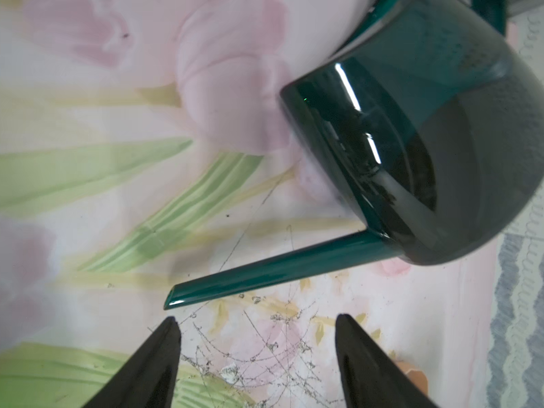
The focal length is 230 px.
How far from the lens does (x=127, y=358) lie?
145 mm

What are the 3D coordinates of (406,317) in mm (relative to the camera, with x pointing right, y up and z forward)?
(179, -142, 323)

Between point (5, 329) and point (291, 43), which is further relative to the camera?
point (291, 43)

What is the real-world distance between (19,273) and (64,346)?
4.7 cm

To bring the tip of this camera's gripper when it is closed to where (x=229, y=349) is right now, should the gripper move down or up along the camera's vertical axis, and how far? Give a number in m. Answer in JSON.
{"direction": "down", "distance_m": 0.060}

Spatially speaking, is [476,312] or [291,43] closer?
[291,43]

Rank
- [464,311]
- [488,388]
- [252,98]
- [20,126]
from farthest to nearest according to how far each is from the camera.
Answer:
[488,388]
[464,311]
[252,98]
[20,126]

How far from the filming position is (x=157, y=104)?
0.136m

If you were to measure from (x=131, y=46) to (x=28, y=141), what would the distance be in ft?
0.237

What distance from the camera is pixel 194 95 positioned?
146 mm

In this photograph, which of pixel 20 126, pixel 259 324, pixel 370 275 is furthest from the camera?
pixel 370 275

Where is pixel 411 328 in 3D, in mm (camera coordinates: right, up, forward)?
(192, -161, 334)

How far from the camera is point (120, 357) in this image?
14.2cm

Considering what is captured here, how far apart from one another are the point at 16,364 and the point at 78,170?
10.2 centimetres

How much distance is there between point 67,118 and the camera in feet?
0.375

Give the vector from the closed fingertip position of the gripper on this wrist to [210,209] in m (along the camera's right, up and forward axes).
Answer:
(-0.038, 0.045, 0.066)

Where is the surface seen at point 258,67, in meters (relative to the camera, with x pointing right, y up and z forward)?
(-0.010, 0.095, 0.168)

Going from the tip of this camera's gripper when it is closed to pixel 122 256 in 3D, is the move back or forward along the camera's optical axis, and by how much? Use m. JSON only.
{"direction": "forward", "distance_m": 0.040}

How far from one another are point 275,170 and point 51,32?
0.149 m

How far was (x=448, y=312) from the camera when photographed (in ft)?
1.277

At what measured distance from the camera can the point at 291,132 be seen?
19.0 centimetres

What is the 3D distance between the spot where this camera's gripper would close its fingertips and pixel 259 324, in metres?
0.111

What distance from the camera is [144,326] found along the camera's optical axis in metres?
0.148

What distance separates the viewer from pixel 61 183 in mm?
116

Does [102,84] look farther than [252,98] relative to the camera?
No

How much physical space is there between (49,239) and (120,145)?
6.1 centimetres

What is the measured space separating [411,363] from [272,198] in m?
0.323
